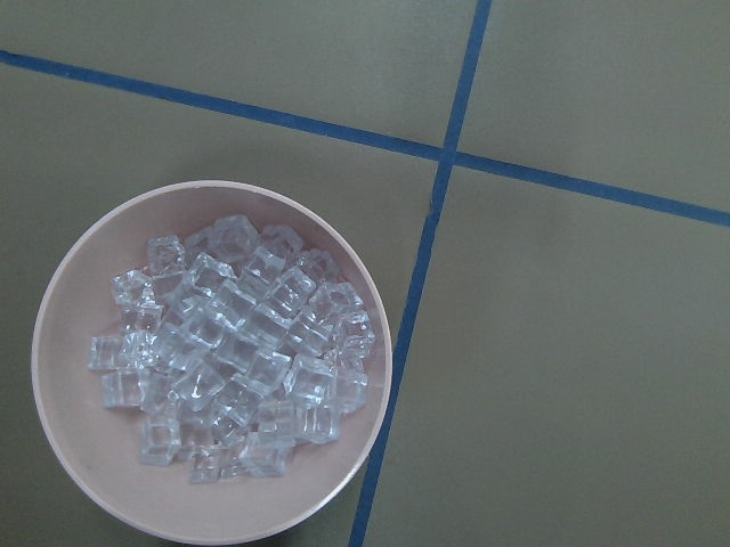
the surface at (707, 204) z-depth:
380 mm
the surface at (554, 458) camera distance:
381 mm
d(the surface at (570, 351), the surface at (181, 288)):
274 mm
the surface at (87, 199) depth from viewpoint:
392 mm
